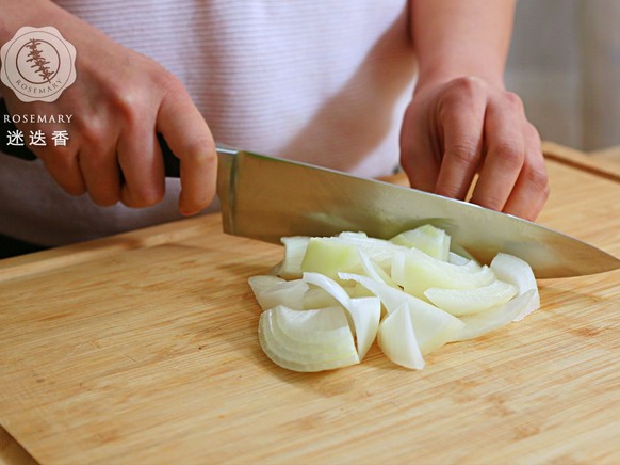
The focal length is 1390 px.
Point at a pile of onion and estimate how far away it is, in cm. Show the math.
Pixel: (382, 298)
Endpoints: (263, 308), (536, 285)
Apparent size = √((536 - 263)² + (308 - 285)²) = 274 px
Actual size ≈ 12.3 cm
Depth = focal length × actual size / apparent size = 1390 × 12.3 / 274 = 62.4 cm
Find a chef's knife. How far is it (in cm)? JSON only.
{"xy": [369, 211], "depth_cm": 68.2}
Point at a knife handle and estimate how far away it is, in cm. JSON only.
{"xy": [29, 156], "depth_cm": 74.1}
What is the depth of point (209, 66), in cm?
74.2
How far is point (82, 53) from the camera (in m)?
0.665
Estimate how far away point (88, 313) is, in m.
0.648
